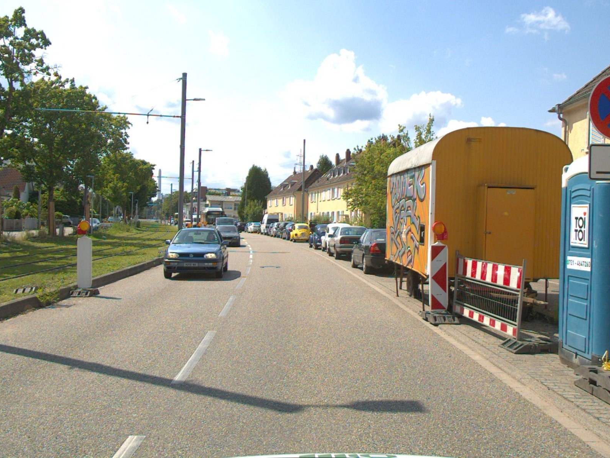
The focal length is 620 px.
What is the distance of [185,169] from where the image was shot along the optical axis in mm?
37590

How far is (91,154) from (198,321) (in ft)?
144

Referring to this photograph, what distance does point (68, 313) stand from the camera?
1040 centimetres

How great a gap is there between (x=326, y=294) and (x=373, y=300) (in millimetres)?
1402

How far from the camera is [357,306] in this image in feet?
38.1

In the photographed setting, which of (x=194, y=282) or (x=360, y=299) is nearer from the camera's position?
(x=360, y=299)

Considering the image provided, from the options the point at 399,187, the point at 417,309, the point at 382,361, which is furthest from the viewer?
the point at 399,187

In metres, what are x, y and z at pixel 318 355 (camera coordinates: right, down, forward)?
(0.15, 1.41, 7.21)

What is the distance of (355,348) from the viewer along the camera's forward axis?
7.69 meters

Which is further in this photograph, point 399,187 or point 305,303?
point 399,187

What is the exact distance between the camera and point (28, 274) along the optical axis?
17.0 metres

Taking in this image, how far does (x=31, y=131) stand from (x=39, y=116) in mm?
1298

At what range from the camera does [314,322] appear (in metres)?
9.76

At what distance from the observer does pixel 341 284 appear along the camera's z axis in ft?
51.2

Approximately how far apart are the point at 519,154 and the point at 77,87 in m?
36.4

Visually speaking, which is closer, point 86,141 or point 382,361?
point 382,361

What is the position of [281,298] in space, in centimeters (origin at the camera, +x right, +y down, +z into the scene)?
(-49, 136, 1271)

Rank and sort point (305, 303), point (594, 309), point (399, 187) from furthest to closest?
point (399, 187) → point (305, 303) → point (594, 309)

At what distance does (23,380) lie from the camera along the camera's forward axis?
602cm

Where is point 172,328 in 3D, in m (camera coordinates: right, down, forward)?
(-1.95, 1.40, 9.10)

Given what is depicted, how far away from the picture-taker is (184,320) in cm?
977

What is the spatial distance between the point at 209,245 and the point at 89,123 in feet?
97.9

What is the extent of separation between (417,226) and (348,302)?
2.14m
